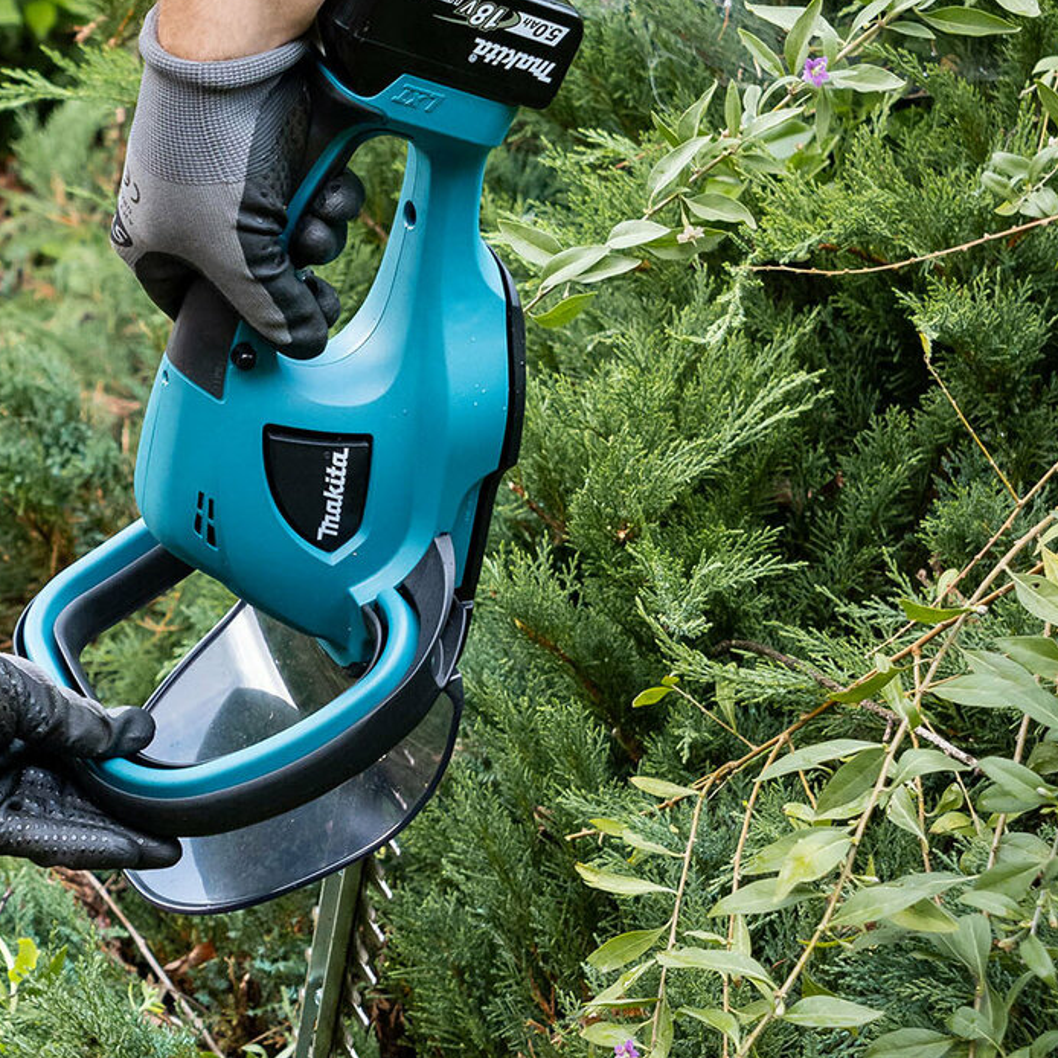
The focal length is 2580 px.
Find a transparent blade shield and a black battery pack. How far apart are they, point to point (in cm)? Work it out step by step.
Transparent blade shield: pixel (256, 709), depth ≈ 126.2 cm
Black battery pack: pixel (445, 14), depth ≈ 109.0 cm
Gap across the image ≈ 32.3 cm
Depth gap = 126.2 - 109.0 = 17.2 cm
Straight-line distance = sqrt(gap across the image^2 + depth gap^2) = sqrt(32.3^2 + 17.2^2) = 36.6 cm
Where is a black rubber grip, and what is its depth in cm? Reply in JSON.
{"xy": [302, 772], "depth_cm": 110.9}
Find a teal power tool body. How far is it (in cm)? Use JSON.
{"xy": [331, 461], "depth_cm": 116.1}
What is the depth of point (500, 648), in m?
1.432
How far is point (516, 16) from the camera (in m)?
1.105
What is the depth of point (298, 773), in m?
1.109
